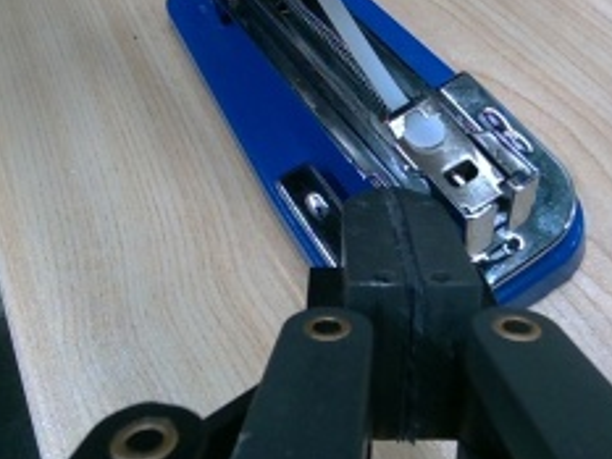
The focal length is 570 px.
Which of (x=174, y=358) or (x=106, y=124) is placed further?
(x=106, y=124)

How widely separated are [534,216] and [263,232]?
2.45 inches

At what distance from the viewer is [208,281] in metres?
0.136

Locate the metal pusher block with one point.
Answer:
(468, 166)

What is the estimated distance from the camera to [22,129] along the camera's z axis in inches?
6.65

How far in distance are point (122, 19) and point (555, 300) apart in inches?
6.06

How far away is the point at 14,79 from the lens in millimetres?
179

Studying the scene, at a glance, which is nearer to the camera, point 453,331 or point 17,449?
point 453,331

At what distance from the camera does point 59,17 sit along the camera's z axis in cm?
19.0

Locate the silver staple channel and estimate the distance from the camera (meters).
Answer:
[337, 43], 0.123 meters

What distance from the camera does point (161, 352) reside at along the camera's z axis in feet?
0.426

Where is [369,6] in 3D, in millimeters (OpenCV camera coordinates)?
(17, -62, 153)

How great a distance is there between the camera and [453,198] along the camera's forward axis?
10.0 centimetres

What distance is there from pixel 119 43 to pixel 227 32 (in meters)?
0.045

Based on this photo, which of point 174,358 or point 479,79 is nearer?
point 174,358

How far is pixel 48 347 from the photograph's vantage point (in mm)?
135

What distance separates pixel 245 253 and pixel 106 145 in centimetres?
5.5

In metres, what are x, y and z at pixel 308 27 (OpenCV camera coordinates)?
(0.001, -0.046, 0.127)

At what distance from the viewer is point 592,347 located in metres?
0.114
